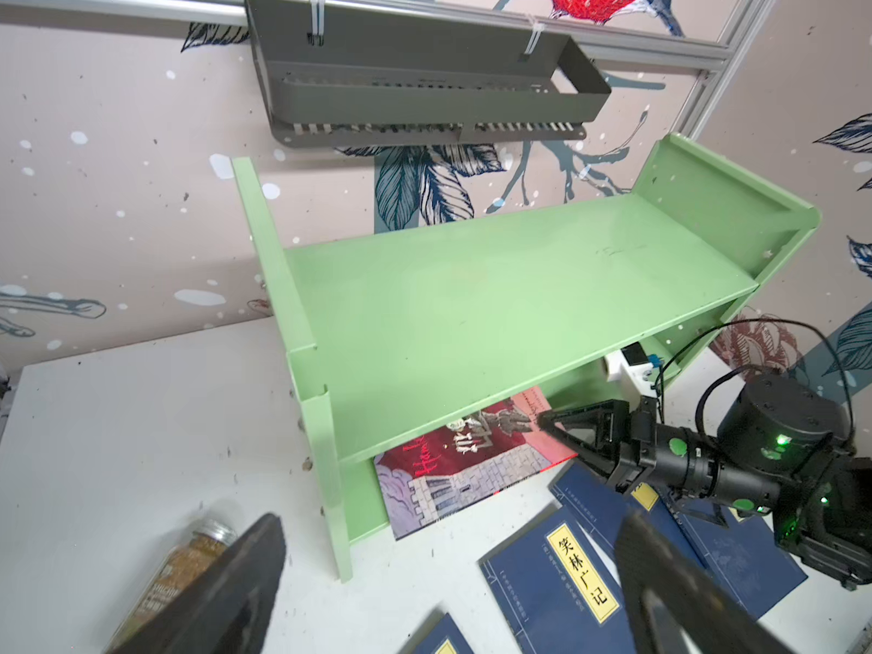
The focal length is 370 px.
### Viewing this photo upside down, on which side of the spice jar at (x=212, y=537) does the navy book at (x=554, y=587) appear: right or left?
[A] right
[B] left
[B] left

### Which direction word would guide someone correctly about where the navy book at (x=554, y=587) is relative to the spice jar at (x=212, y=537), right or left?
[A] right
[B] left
[A] right

